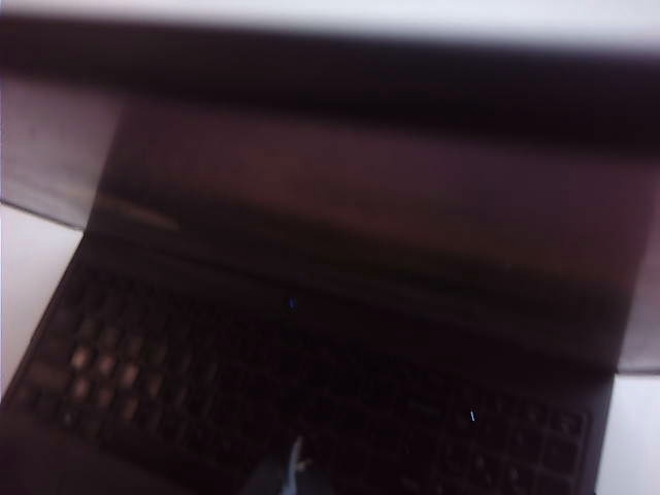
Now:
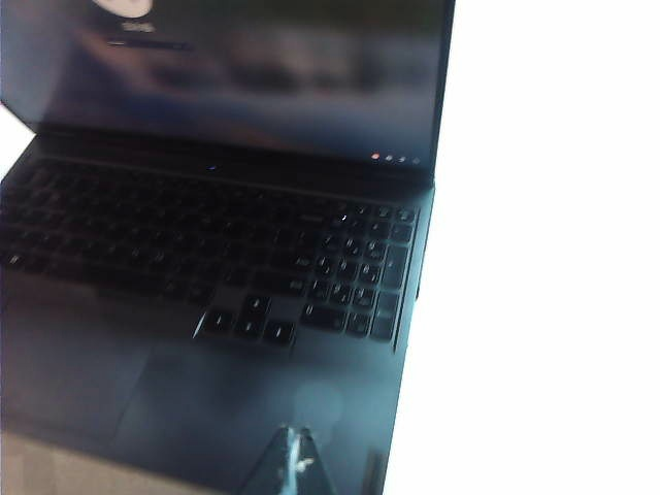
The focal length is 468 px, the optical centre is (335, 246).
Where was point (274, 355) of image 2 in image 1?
out of view
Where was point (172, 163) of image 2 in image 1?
[240, 291]
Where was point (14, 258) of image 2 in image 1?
[68, 416]
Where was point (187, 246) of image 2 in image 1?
[259, 431]
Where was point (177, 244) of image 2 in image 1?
[247, 426]
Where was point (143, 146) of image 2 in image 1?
[204, 266]
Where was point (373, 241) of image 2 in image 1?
[516, 465]
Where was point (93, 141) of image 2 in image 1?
[147, 250]
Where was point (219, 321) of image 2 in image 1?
out of view
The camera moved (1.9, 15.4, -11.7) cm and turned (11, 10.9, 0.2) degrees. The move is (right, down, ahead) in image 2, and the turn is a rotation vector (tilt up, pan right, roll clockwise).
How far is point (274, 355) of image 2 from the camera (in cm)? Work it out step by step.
Same point in image 1: out of view, so can't triangulate
Estimated depth ≈ 29.8 cm
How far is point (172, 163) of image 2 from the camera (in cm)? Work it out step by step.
Same point in image 1: (240, 291)
Lens distortion: small
With the camera's turn undone = (240, 291) rotated by (-11, -10.9, -0.2) degrees = (136, 391)
Disparity in y = 391 − 163 = 228 px
Pixels from centre = 391 − 246 = 145 px
Depth = (focal length × move down − pixels from centre × move ahead) ÷ disparity = (468 × 15.4 − 145 × (-11.7)) ÷ 228 = (7207.2 − (-1696.5)) ÷ 228 = 8903.7 ÷ 228 = 39.1 cm
